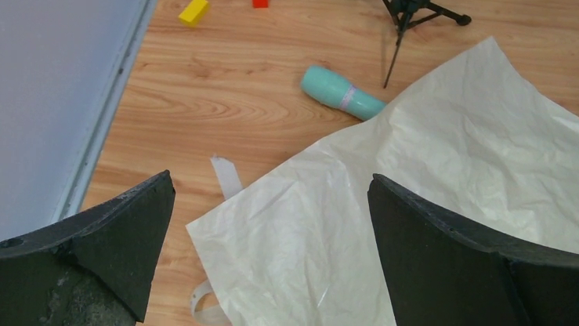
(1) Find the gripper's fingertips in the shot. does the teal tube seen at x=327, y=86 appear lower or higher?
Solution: higher
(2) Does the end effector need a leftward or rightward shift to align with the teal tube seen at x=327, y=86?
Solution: right
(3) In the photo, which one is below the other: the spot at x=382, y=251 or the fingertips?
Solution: the spot at x=382, y=251
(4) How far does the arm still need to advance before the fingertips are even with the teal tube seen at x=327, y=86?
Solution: ~25.4cm
